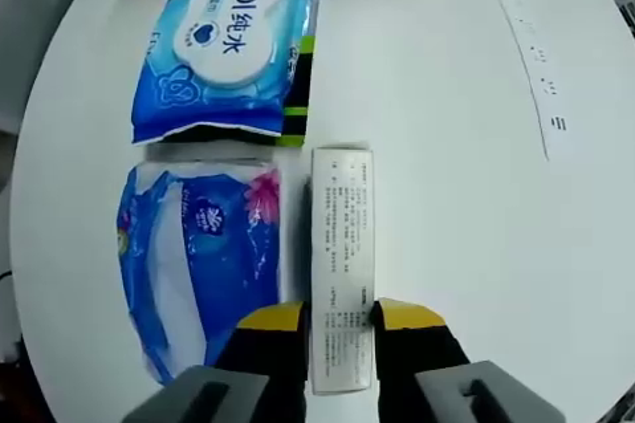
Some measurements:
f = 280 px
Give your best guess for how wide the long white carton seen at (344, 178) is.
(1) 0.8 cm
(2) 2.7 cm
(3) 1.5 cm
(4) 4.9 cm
(2) 2.7 cm
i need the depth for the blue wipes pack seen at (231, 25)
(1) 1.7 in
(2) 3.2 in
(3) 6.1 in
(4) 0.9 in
(3) 6.1 in
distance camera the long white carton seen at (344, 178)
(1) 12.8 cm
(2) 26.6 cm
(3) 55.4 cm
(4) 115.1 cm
(1) 12.8 cm
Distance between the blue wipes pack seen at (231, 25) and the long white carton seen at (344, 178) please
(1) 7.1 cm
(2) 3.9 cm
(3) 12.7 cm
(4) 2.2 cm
(3) 12.7 cm
